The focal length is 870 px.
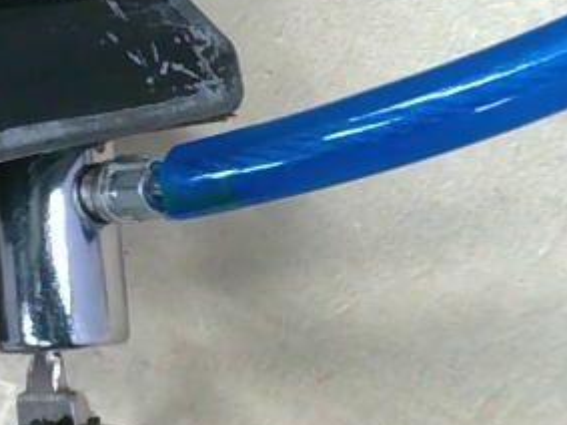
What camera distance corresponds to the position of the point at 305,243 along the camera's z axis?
0.663 ft

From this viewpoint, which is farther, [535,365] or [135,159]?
[535,365]

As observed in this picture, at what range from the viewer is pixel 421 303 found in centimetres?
19.9

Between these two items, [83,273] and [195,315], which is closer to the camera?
[83,273]

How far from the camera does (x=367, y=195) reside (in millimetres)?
201

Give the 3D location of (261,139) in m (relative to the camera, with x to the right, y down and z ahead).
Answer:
(-0.004, -0.011, 0.137)

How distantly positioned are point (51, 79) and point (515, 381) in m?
0.120

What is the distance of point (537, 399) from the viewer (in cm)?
19.5

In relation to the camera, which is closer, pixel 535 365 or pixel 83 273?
pixel 83 273

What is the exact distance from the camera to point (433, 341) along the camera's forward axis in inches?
7.80

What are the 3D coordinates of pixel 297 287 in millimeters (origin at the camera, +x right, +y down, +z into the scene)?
(2, 17, 202)

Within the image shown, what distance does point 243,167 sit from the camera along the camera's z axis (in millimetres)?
136

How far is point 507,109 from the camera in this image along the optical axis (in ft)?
0.429

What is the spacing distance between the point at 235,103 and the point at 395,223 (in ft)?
0.177

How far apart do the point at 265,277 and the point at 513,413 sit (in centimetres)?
5.9

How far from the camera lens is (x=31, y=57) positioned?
130mm

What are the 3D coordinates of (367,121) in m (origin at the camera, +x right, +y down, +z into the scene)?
(0.011, -0.013, 0.133)

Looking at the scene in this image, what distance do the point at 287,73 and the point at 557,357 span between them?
8.4 cm

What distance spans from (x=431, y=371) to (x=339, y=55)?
7.2cm

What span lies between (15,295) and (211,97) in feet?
0.163

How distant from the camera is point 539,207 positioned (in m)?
0.197
